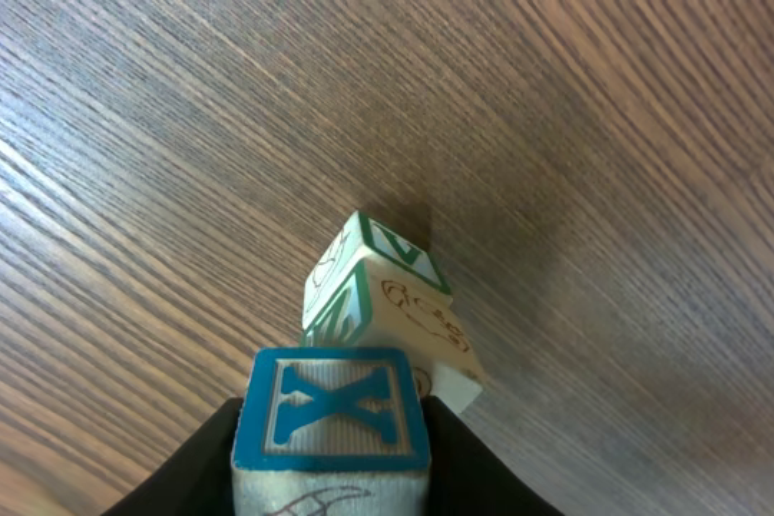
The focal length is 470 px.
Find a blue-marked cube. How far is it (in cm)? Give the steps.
Pixel: (330, 443)
Endpoints: (237, 432), (424, 432)
Size in the image = 424 - 237 = 187 px
Physical size ≈ 3.1 cm
Distance from the camera = focal length × physical size / size in the image = 470 × 3.1 / 187 = 7.8 cm
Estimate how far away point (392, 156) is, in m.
0.14
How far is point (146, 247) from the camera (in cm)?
14.8
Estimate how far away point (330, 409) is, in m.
0.08
